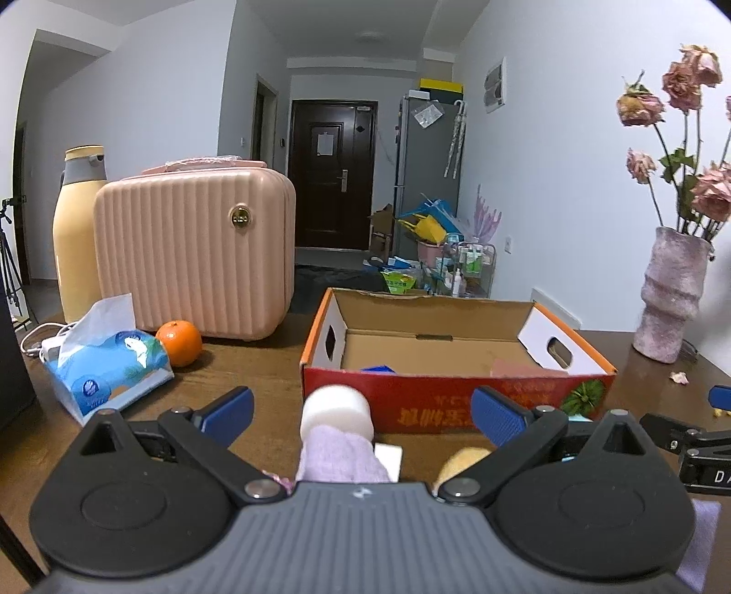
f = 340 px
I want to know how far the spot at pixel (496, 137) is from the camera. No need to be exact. 188 cm
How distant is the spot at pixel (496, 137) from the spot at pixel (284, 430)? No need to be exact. 218 cm
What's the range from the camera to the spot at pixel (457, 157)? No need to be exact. 270 cm
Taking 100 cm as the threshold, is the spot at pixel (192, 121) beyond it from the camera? Yes
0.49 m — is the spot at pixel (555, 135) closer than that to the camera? No
